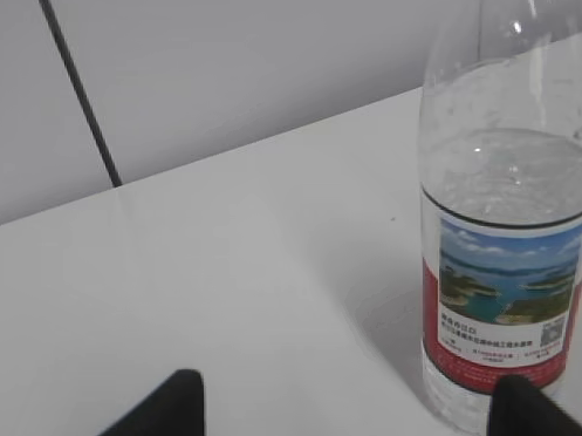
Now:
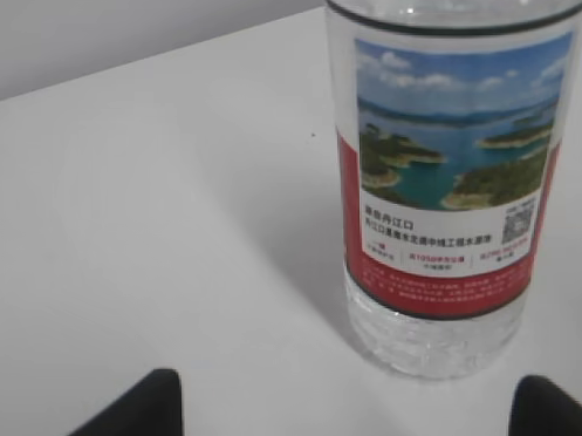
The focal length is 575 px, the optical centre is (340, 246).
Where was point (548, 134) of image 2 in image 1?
[572, 278]
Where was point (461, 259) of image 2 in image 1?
[510, 356]
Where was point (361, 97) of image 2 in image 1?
[442, 250]
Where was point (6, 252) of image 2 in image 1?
[161, 312]
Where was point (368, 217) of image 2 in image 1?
[443, 321]
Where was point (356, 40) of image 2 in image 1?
[442, 219]
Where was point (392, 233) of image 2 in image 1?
[461, 334]
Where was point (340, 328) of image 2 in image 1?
[416, 390]
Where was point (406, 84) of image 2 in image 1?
[474, 249]
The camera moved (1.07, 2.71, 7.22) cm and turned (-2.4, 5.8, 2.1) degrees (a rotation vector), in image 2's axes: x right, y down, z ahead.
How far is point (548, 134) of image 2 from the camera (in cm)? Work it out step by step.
In image 1: (572, 278)
Lens distortion: small
Corrected for the turn = (572, 278) rotated by (2.4, -5.8, -2.1) degrees = (507, 246)
Disparity in y = 246 - 134 = 112 px
Pixels from centre = 246 - 246 = 0 px
Depth = (focal length × move down - pixels from centre × move ahead) / disparity = (575 × 2.71 - 0 × 7.22) / 112 = (1558.25 - 0) / 112 = 1558.25 / 112 = 13.9 cm
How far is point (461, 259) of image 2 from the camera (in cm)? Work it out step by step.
In image 1: (510, 356)
Lens distortion: small
Corrected for the turn = (510, 356) rotated by (2.4, -5.8, -2.1) degrees = (451, 324)
Disparity in y = 324 - 259 = 65 px
Pixels from centre = 324 - 246 = 78 px
Depth = (focal length × move down - pixels from centre × move ahead) / disparity = (575 × 2.71 - 78 × 7.22) / 65 = (1558.25 - 563.16) / 65 = 995.09 / 65 = 15.3 cm
